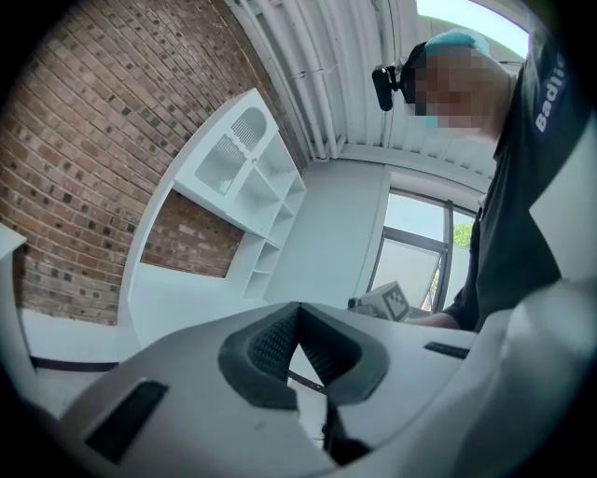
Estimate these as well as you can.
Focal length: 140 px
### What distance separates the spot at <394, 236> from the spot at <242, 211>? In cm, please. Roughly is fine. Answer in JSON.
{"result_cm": 168}

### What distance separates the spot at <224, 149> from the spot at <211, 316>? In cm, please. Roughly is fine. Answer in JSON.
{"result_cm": 85}

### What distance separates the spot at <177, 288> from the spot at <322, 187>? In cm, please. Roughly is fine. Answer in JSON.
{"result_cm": 174}

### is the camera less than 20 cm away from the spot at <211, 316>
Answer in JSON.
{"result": false}

